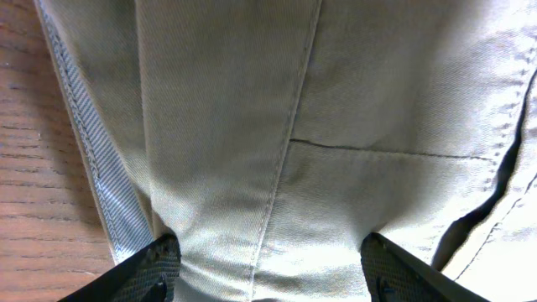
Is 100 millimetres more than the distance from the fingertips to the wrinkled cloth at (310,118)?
Yes
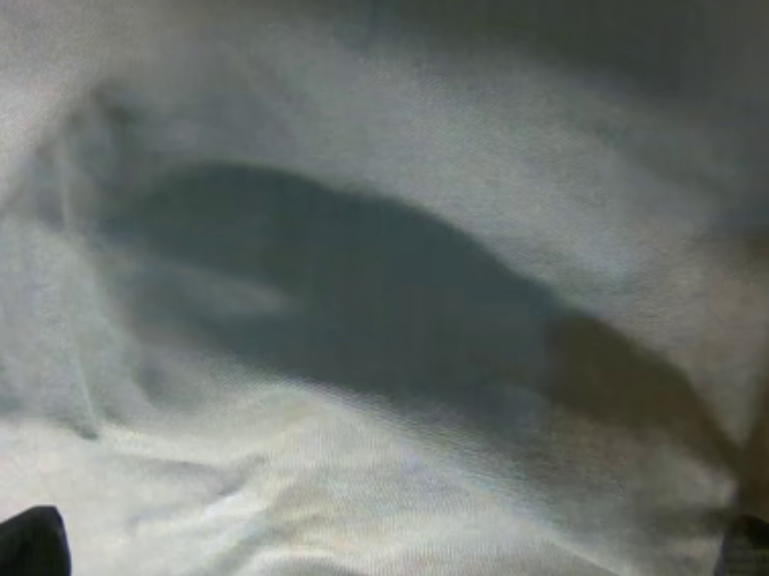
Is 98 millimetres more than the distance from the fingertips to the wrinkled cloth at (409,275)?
Yes
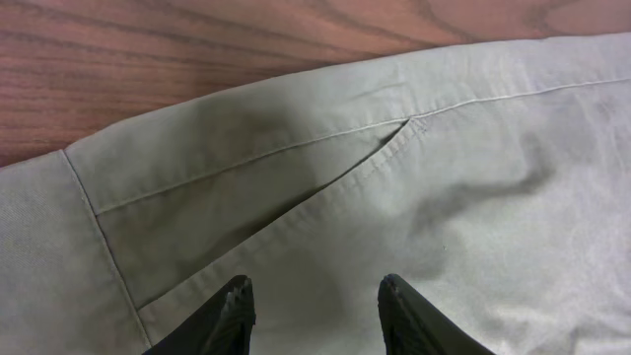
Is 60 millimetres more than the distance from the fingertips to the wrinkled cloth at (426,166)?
No
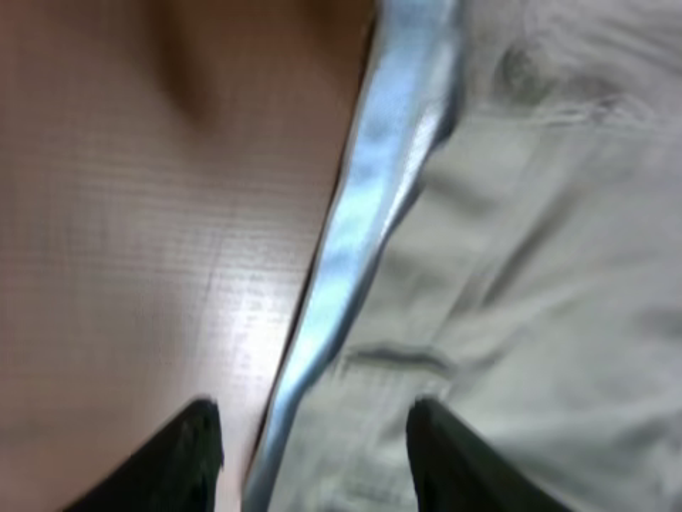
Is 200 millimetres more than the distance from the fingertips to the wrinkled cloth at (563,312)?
Yes
